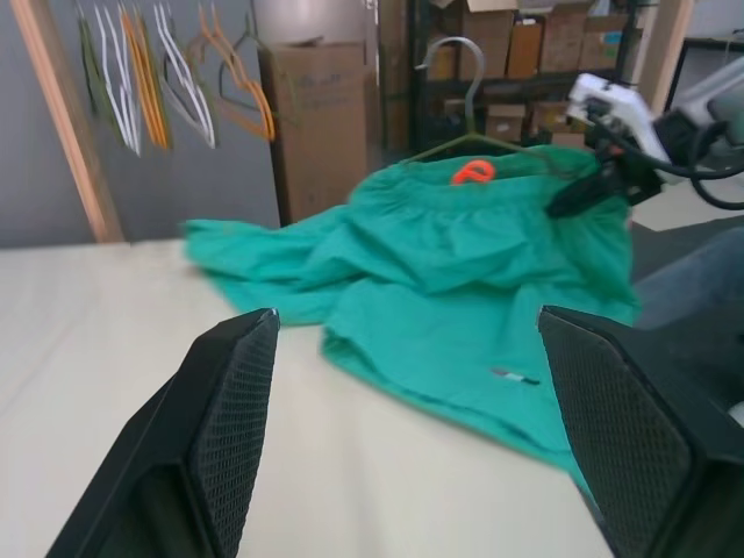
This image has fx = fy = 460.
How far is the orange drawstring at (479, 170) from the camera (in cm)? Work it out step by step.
Physical size ≈ 3.7 cm
Endpoints: (456, 172), (495, 170)
Size in the image = √((495 − 456)² + (172 − 170)²) = 39 px
Depth = focal length × physical size / size in the image = 460 × 3.7 / 39 = 43.6 cm
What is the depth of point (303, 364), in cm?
35.9
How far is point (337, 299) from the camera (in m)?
0.430
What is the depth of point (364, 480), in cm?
26.8
